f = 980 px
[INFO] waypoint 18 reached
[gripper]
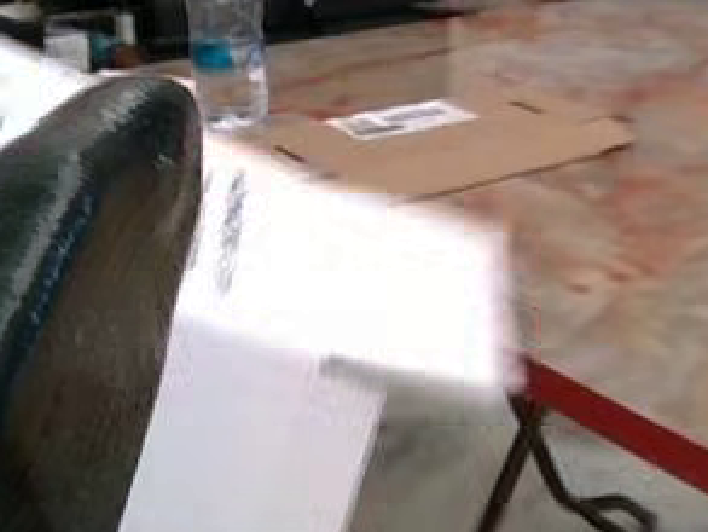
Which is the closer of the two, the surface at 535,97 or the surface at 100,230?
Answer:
the surface at 100,230
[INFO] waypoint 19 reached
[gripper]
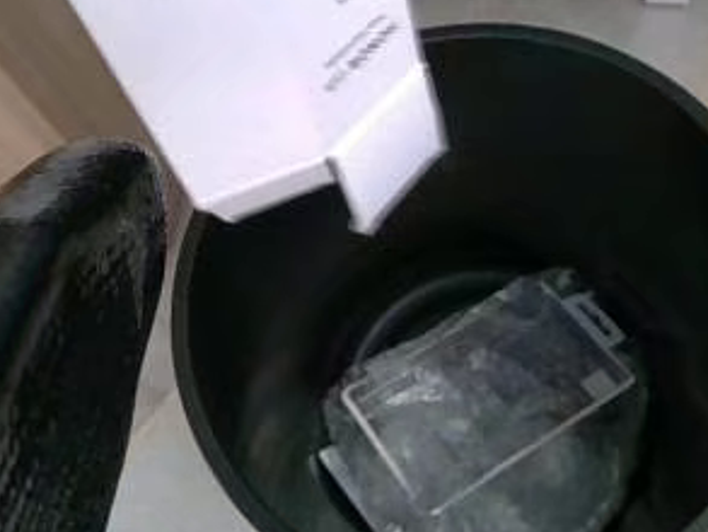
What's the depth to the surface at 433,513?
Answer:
63.9 cm.
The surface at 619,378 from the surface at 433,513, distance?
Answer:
About 15.2 cm.
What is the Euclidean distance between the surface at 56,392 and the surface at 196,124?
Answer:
Around 26.9 cm, point to point.
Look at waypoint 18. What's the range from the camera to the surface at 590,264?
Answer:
The surface at 590,264 sits about 44.8 cm away.
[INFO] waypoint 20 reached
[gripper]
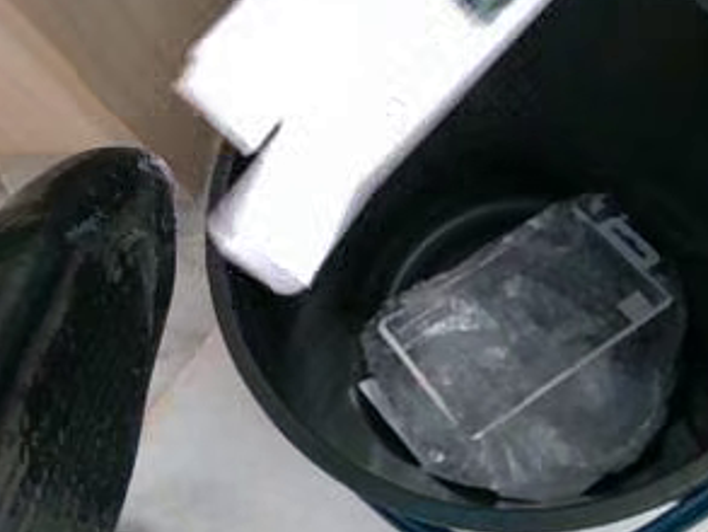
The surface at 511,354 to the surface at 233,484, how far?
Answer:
roughly 21.7 cm
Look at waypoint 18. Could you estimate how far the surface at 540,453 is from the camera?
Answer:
109.1 cm from the camera.
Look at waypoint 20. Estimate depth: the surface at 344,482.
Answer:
Its depth is about 39.8 cm.
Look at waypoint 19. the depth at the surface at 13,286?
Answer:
Roughly 6.8 cm.
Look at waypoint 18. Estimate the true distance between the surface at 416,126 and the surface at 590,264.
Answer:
My estimate is 21.7 cm.
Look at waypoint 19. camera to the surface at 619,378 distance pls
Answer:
I'd say 66.0 cm.
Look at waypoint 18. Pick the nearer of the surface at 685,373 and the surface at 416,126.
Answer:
That's the surface at 685,373.
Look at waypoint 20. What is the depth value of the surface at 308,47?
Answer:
Looks like 41.2 cm.
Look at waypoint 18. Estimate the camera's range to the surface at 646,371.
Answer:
Roughly 36.5 cm from the viewpoint.
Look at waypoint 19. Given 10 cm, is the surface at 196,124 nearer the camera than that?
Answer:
No
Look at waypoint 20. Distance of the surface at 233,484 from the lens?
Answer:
It's about 70.7 cm away.
